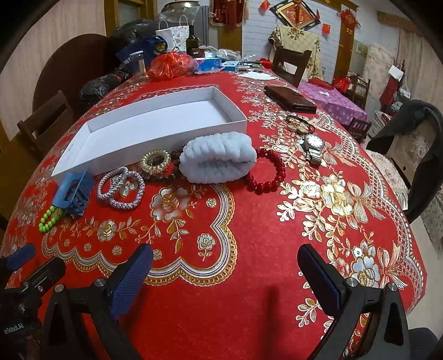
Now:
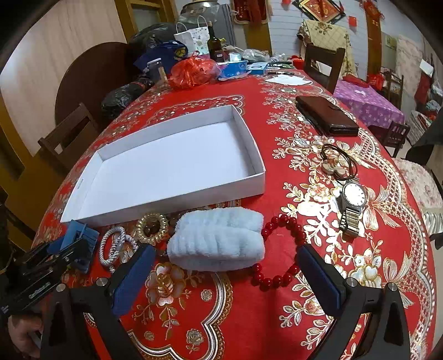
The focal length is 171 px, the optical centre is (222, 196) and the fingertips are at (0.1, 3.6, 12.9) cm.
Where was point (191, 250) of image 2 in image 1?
[205, 149]
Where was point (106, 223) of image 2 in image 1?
[103, 170]
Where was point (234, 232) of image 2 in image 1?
[235, 141]
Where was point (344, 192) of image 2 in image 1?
[306, 138]
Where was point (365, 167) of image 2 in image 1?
[322, 131]
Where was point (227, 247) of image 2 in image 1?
[232, 147]
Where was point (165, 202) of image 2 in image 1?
[169, 139]
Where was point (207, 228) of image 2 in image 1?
[215, 140]
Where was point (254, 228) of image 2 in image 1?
[247, 140]
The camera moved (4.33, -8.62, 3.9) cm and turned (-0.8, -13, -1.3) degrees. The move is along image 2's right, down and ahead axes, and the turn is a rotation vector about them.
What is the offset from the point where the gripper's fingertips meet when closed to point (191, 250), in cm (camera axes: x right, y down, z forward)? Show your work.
Same point in image 1: (205, 149)
Lens distortion: small
With the camera's turn undone = (205, 149) rotated by (0.8, 13, 1.3) degrees = (245, 146)
Parallax in y = 146 − 250 = -104 px
Pixels from centre = 146 − 196 = -50 px
Depth = (focal length × move down − pixels from centre × move ahead) ÷ parallax = (171 × (-8.62) − (-50) × 3.9) ÷ (-104) = (-1474.02 − (-195)) ÷ (-104) = -1279.02 ÷ (-104) = 12.3 cm
Right of the camera = (x − centre x) × depth ÷ focal length = (191 − 222) × 12.3 ÷ 171 = -2.2 cm
Down from the camera = (y − centre y) × depth ÷ focal length = (250 − 196) × 12.3 ÷ 171 = 3.9 cm
Offset = (right, down, depth) − fingertips = (-2.2, 3.9, 12.3) − (0.1, 3.6, 12.9) = (-2.3, 0.3, -0.6) cm
Between the fingers? maybe
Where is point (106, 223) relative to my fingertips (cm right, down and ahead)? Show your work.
Same point in image 1: (103, 170)
Lens distortion: too large to triangulate
Depth ≈ 20.4 cm
Right of the camera ≈ -16.9 cm
Down from the camera ≈ 3.8 cm
Offset = (right, down, depth) − fingertips = (-16.9, 3.8, 20.4) − (0.1, 3.6, 12.9) = (-17.0, 0.2, 7.5) cm
Between the fingers? no
